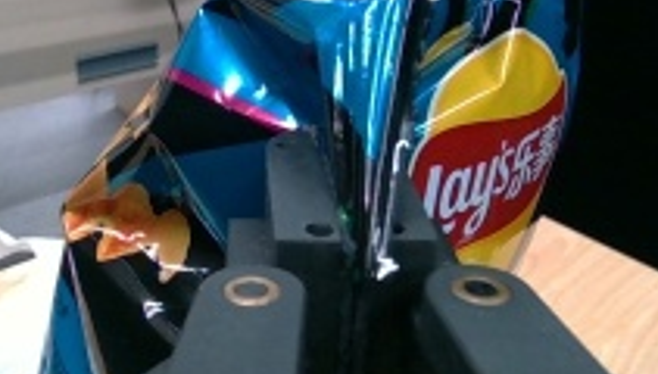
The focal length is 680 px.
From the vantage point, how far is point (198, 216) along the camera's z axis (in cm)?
12.7

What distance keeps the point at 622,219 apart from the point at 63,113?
61.96 inches

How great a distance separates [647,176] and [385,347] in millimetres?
1369

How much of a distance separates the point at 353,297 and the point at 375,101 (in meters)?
0.030

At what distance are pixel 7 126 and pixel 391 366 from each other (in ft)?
6.916

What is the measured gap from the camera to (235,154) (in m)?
0.122

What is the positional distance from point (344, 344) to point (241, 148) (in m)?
0.047

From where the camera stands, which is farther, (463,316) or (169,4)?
(169,4)

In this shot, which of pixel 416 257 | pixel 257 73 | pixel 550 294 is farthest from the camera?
pixel 550 294

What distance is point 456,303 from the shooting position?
0.073 meters

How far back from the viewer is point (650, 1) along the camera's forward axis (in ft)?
4.029

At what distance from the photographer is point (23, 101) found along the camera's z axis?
1.391m

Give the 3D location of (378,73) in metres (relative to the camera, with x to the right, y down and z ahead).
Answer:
(0.007, -0.017, 0.101)

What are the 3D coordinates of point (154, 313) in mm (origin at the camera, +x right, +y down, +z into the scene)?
(-32, 23, 124)

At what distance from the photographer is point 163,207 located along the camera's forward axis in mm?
131

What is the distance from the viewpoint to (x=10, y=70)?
1.344m

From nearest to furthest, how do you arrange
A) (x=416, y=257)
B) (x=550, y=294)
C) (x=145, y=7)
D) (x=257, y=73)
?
(x=416, y=257)
(x=257, y=73)
(x=550, y=294)
(x=145, y=7)

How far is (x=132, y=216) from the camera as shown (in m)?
0.133

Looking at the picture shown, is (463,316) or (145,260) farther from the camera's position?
(145,260)

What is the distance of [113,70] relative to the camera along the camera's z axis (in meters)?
1.504

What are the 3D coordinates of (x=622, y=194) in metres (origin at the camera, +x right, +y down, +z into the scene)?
(0.561, 0.012, 1.380)

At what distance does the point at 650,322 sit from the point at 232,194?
49.0 centimetres
